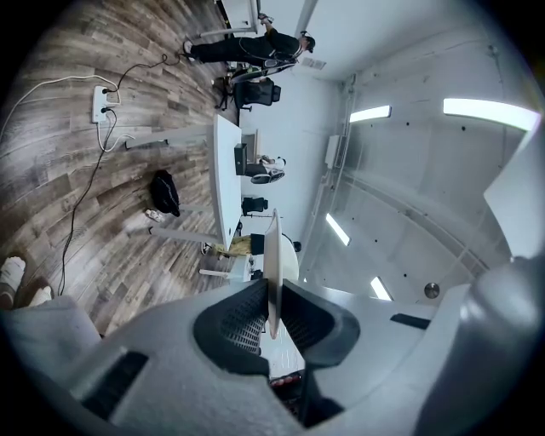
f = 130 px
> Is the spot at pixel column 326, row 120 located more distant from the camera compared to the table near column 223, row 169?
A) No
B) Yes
B) Yes
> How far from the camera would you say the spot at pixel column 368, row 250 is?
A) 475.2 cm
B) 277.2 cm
B) 277.2 cm
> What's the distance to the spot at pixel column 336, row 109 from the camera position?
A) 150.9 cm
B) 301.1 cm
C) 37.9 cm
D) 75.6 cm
B) 301.1 cm
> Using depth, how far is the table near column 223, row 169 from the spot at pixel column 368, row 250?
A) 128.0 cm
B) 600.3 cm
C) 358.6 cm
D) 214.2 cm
C) 358.6 cm
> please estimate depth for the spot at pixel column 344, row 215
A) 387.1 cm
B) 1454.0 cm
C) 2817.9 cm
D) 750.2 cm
A) 387.1 cm
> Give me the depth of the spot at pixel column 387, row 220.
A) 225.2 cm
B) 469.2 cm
A) 225.2 cm
